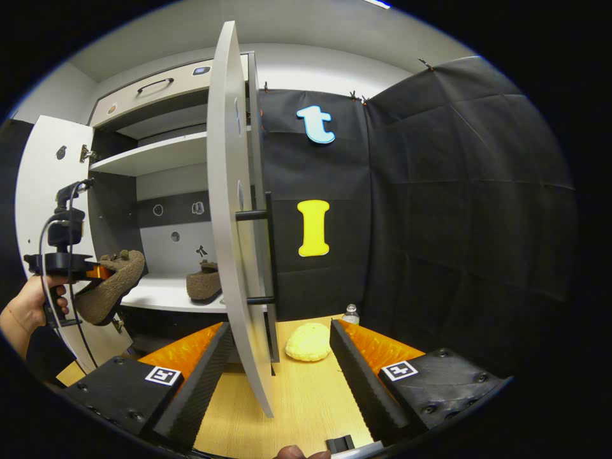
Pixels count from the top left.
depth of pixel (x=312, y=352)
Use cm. 57.2
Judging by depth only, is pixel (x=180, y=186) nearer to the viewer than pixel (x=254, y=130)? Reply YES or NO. NO
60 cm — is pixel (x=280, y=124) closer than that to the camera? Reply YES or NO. NO
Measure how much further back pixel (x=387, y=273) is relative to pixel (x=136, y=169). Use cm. 55.5
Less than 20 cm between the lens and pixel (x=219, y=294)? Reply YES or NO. NO
